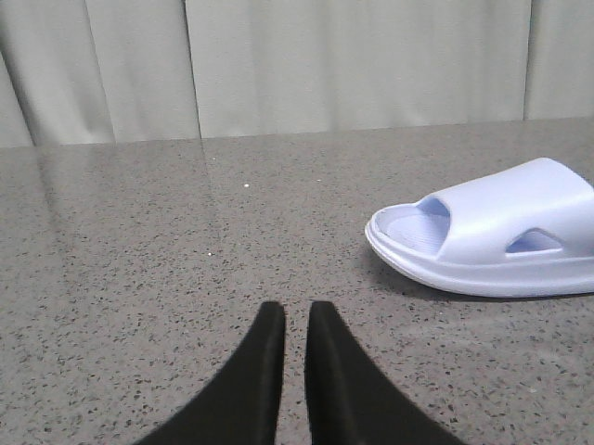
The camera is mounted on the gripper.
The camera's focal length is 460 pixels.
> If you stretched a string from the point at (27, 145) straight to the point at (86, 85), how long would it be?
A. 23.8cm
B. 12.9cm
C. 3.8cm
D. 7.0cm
B
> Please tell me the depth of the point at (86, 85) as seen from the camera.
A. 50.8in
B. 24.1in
B
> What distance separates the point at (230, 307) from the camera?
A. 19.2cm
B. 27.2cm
B
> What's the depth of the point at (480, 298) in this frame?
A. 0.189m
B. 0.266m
B
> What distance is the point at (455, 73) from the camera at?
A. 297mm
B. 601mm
B
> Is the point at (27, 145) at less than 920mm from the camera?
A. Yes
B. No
A
